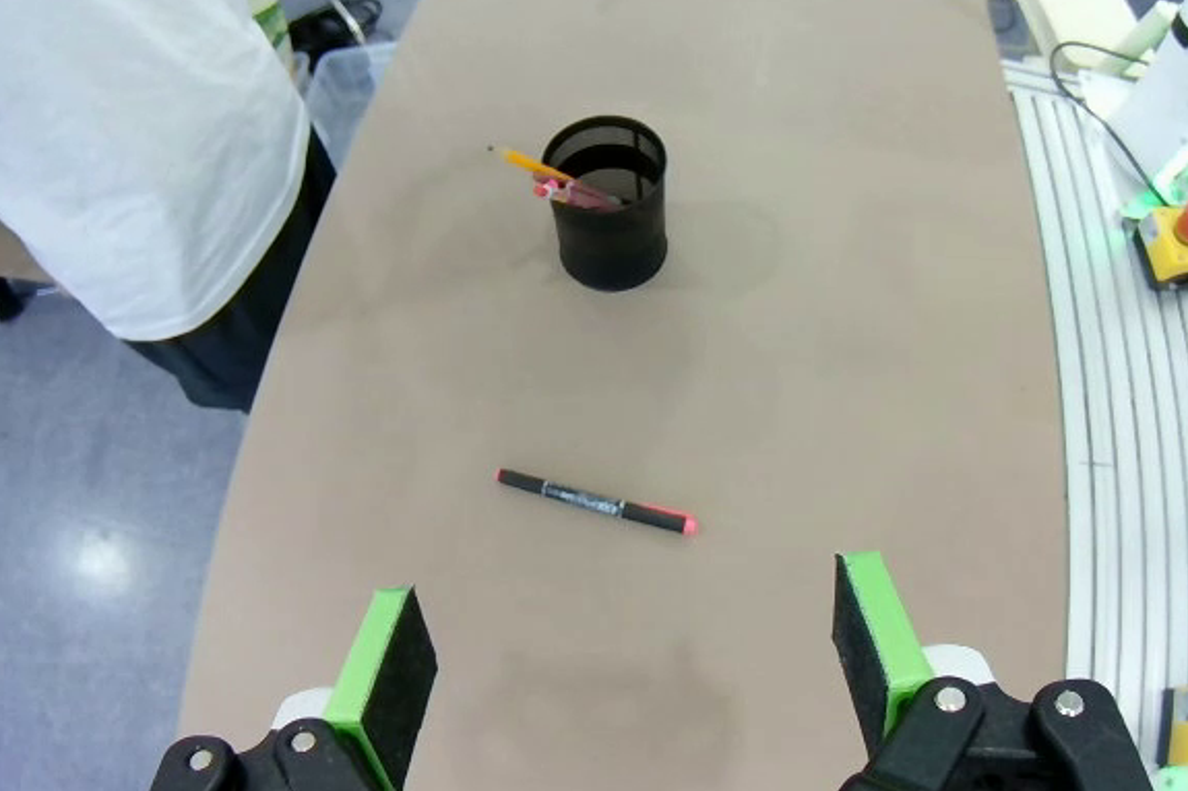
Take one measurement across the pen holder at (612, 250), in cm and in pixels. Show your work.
Real size ~ 12.4 cm
Edge pixels: (604, 116), (604, 290)
Size in pixels = 290 - 116 = 174 px
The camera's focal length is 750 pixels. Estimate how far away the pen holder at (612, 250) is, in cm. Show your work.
Distance = focal length * real size / size in pixels = 750 * 12.4 / 174 = 53.4 cm
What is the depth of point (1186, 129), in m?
0.622
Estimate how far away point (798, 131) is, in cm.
60.3
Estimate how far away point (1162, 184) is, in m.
0.686
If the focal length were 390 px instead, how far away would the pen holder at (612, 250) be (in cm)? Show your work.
Distance = focal length * real size / size in pixels = 390 * 12.4 / 174 = 27.8 cm
